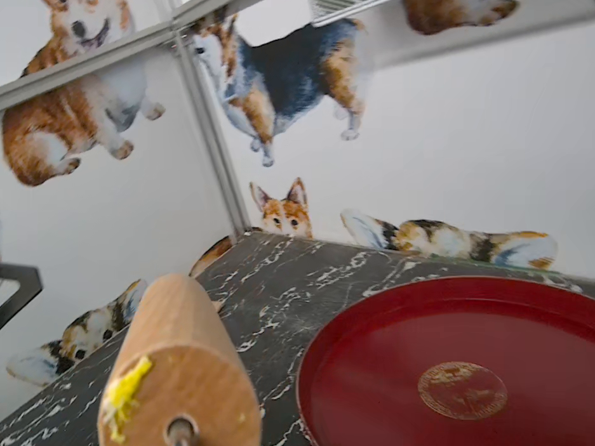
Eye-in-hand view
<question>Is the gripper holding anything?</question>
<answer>Unclear; no gripper fingers are plainly visible</answer>
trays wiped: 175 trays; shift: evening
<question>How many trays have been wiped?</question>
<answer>175 trays</answer>
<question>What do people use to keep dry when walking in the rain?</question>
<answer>An umbrella or raincoat</answer>
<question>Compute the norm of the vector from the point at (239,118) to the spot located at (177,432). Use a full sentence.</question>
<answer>Measured in 3D, the distance from the point at (239,118) to the spot located at (177,432) is 31.8 inches.</answer>
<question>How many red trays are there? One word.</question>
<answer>One</answer>
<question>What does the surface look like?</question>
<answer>It is a dark, marble-patterned surface with white veins.</answer>
